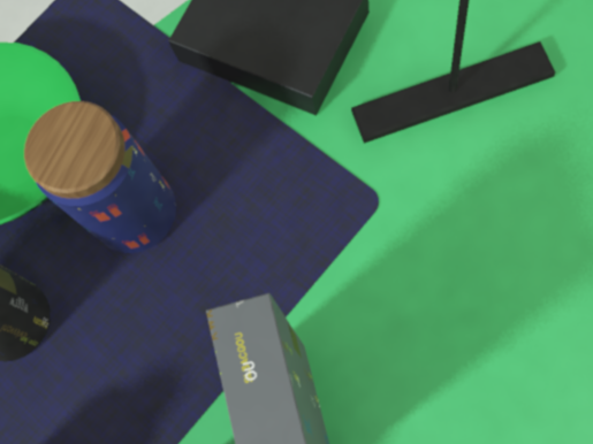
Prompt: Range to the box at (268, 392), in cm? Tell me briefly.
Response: Roughly 44.5 cm.

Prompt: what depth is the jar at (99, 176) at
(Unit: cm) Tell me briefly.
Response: Roughly 53.8 cm.

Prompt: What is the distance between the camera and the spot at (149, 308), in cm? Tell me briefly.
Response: Somewhere near 65.7 cm.

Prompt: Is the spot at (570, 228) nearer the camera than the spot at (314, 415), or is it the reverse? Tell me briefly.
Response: The spot at (314, 415) is closer to the camera.

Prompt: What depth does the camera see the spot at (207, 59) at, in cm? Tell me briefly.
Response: 68.3 cm or so.

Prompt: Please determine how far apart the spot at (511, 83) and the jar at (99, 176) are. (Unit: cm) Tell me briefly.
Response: 33.2 cm

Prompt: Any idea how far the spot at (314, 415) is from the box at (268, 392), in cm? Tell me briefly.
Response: It comes to 10.9 cm.

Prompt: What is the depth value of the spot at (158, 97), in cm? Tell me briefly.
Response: Roughly 71.2 cm.

